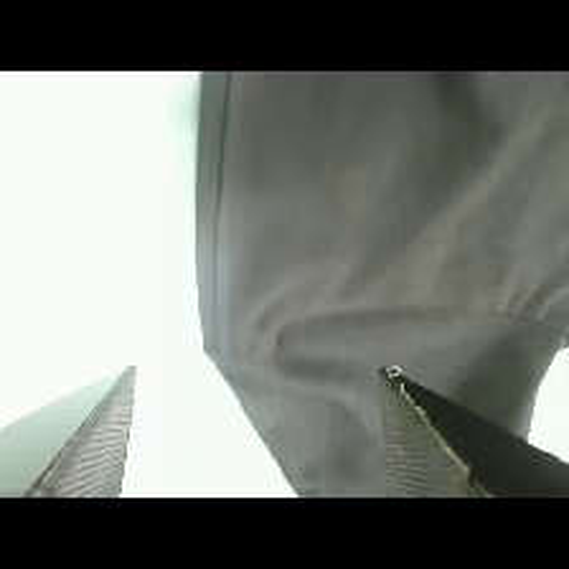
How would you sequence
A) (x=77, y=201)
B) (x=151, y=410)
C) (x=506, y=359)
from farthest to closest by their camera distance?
1. (x=506, y=359)
2. (x=151, y=410)
3. (x=77, y=201)

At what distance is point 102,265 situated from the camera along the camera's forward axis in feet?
0.57

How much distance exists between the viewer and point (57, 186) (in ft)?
0.50

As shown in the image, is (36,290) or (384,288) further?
(384,288)

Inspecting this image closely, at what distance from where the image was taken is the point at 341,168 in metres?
0.19

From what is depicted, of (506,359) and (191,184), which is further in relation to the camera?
(506,359)

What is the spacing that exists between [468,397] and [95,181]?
0.823ft

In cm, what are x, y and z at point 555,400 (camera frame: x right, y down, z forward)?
(18.7, 6.8, 39.4)

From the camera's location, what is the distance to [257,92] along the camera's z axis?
0.16 metres

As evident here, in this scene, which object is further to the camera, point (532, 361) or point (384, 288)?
point (532, 361)

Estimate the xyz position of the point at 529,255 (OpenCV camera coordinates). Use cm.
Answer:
(12.1, -1.8, 27.8)

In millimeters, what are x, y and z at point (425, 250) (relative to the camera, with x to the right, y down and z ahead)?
(63, -17, 240)

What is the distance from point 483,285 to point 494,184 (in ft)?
0.18

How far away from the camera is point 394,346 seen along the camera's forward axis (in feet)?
0.89

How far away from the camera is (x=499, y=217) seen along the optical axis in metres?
0.25

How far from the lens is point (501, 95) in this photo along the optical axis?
209mm

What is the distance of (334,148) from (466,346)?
0.15 metres

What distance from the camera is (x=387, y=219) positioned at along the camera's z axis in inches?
8.58

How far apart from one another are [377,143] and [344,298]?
0.208 ft

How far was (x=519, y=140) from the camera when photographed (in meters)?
0.23

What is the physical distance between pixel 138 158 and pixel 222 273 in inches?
1.97

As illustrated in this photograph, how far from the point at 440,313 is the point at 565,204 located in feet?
0.24

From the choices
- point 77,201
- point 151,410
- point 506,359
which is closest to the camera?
point 77,201
